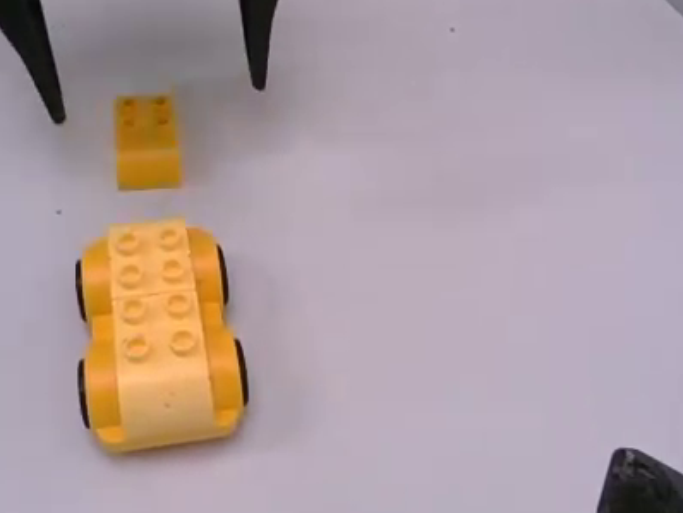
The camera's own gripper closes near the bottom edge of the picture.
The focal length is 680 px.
Horizontally, the block seen at (148, 132) is offset from the gripper to the left.
The estimated depth of the block seen at (148, 132) from the camera is 0.333 meters.
